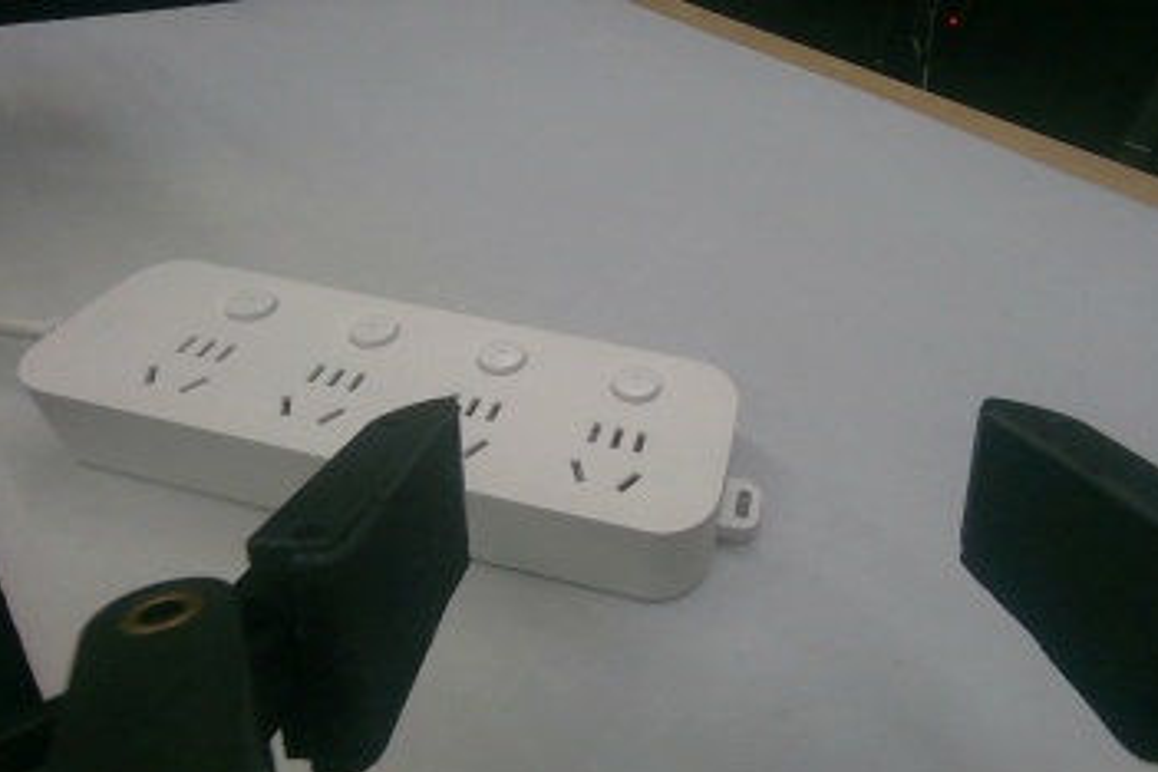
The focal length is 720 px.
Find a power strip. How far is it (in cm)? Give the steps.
Pixel: (222, 371)
Endpoints: (30, 352), (761, 498)
Apparent size = sqrt((761 - 30)**2 + (498 - 352)**2) = 745 px
Real size ~ 21.8 cm
Distance = focal length * real size / apparent size = 720 * 21.8 / 745 = 21.1 cm
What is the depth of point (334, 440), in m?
0.19
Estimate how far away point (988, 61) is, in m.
1.99
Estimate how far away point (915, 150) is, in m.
0.44
